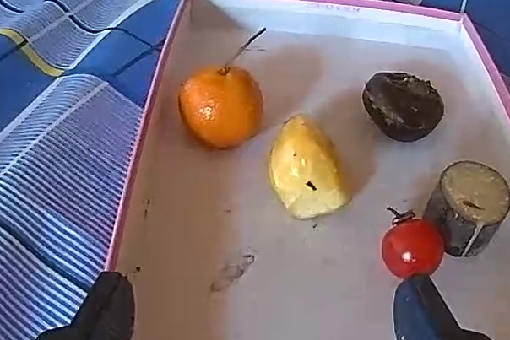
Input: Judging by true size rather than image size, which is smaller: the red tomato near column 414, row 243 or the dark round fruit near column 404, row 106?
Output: The red tomato.
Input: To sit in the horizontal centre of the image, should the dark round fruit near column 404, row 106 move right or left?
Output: Left.
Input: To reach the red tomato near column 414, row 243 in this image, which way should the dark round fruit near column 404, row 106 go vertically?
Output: Down.
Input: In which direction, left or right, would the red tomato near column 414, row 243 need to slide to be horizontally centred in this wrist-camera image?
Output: Left.
